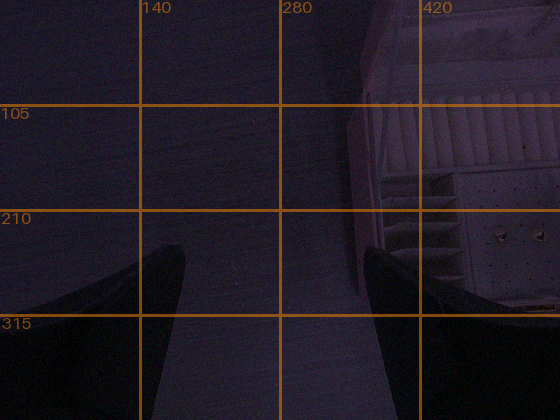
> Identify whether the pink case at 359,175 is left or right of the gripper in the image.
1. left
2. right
2
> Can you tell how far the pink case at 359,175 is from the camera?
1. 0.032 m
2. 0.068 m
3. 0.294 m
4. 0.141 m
3
